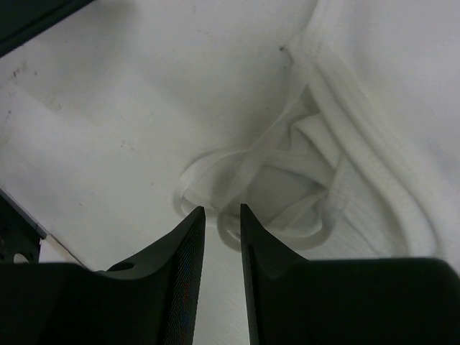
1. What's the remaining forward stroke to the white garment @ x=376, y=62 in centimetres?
1.9 centimetres
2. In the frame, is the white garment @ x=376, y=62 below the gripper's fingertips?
no
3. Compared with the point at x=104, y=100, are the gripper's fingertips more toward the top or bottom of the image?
bottom
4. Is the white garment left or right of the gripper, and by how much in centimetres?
right: 6.0 centimetres
